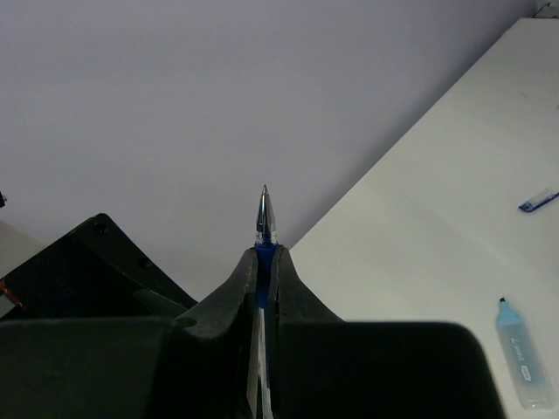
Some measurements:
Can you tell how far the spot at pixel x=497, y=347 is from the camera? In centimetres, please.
34.5
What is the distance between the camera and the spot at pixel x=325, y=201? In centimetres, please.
65.4
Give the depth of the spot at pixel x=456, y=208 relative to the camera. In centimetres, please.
46.0
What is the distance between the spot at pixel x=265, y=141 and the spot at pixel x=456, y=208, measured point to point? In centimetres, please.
30.0
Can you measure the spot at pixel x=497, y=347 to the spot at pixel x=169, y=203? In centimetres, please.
48.8
